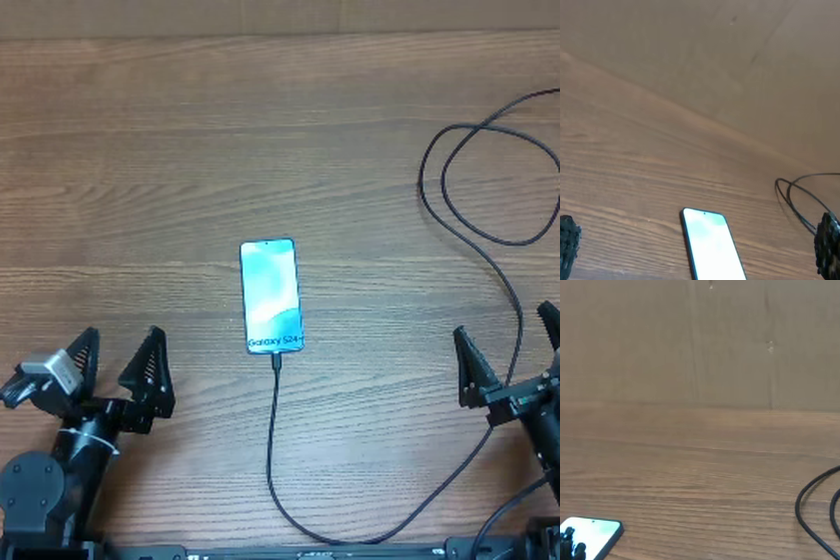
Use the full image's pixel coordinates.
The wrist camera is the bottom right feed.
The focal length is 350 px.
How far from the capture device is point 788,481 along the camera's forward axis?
1.441 feet

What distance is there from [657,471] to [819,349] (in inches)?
12.91

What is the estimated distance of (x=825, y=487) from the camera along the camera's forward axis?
0.413 m

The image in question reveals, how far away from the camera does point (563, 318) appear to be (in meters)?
0.776

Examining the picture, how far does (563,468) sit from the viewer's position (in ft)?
1.827

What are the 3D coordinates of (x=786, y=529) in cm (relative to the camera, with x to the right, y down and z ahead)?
(9.1, 11.5, 36.2)

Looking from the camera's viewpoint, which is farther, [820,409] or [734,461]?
[820,409]

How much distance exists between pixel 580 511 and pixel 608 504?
3.3cm

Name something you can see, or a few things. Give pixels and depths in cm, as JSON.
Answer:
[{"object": "brown cardboard wall", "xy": [836, 312], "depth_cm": 53.9}]

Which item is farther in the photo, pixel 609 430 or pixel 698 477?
pixel 609 430

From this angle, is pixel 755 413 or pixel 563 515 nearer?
pixel 563 515

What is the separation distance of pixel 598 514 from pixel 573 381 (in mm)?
474

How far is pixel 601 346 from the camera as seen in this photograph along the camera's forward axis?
30.02 inches

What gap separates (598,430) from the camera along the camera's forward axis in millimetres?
665

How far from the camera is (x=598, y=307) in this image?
0.728 m

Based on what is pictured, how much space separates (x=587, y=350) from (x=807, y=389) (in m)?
0.470

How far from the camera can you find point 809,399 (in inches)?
24.16

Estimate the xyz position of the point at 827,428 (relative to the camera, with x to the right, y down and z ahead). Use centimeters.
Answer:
(20.5, 1.4, 54.8)
